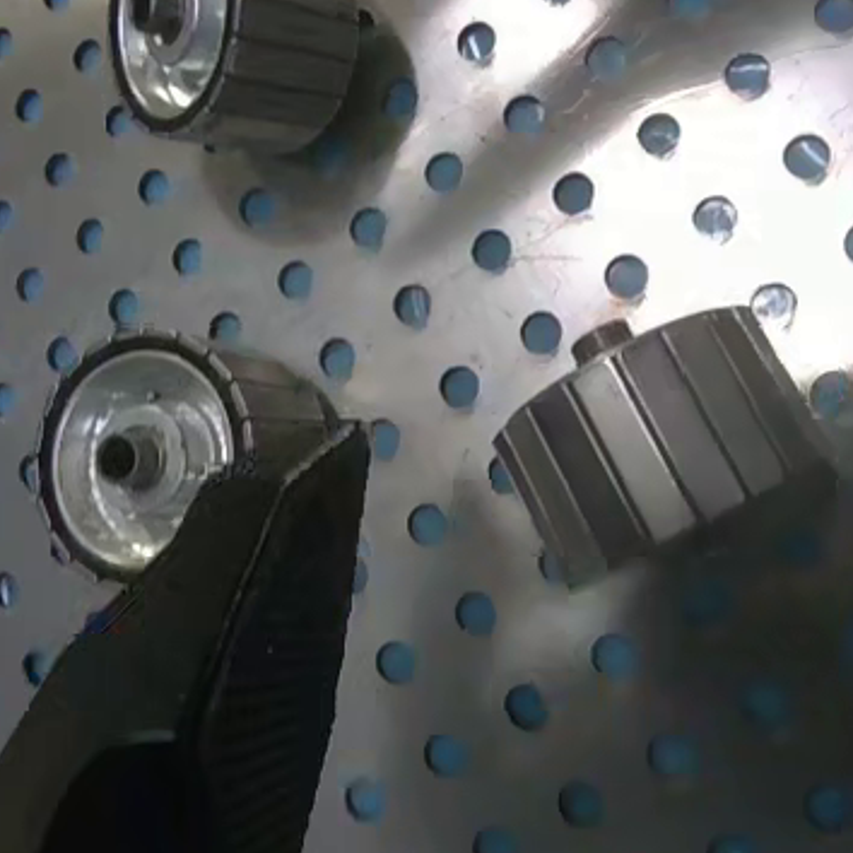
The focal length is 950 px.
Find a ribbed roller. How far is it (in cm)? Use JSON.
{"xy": [661, 439], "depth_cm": 10.4}
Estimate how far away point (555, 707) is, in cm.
13.5
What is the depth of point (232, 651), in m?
0.065
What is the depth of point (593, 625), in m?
0.134
